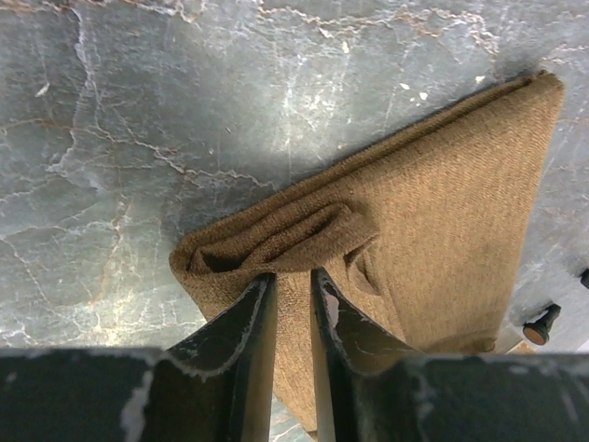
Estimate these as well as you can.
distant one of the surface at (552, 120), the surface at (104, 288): the surface at (552, 120)
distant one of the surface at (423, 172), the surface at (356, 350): the surface at (423, 172)
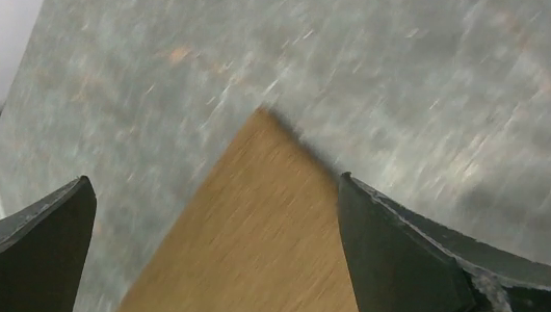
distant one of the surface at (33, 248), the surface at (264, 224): the surface at (264, 224)
